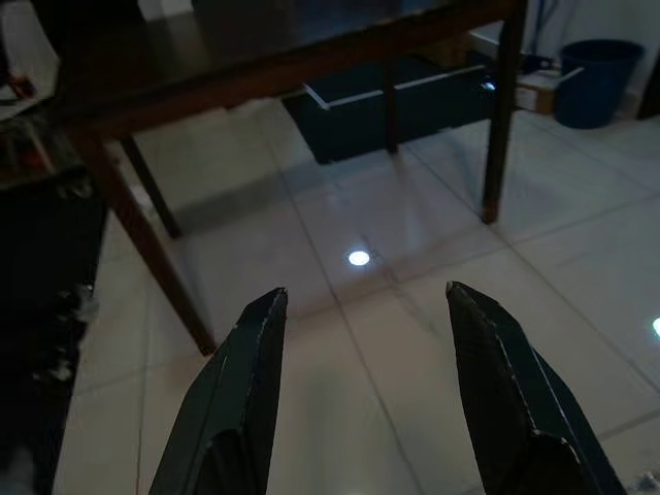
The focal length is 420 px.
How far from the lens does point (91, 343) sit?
105.5 centimetres

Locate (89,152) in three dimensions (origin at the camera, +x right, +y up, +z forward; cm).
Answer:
(-38.0, 14.8, 64.1)

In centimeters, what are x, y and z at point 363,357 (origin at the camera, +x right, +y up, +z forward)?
(5.2, -23.9, 94.8)

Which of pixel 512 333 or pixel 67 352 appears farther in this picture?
pixel 67 352

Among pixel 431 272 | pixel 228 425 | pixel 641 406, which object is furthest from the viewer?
pixel 431 272

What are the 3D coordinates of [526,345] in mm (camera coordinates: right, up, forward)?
(35, -18, 80)

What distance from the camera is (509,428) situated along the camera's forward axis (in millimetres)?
74

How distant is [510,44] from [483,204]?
44.6 cm

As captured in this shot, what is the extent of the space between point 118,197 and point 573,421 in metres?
0.760

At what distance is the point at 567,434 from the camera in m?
0.066

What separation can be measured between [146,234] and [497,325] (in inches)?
30.65

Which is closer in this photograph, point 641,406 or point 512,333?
point 512,333

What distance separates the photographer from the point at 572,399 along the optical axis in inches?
2.83

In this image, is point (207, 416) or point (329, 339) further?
point (329, 339)

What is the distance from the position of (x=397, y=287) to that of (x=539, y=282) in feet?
1.157

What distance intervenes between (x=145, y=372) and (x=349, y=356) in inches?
18.29

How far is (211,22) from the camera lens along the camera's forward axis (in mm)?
913

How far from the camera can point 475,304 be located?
0.094 meters

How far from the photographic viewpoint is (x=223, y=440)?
0.216 feet

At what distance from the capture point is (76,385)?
0.963 m

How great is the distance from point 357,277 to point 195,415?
107.1 cm

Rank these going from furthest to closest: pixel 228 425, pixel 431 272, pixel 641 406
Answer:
pixel 431 272
pixel 641 406
pixel 228 425

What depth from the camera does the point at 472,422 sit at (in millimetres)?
91
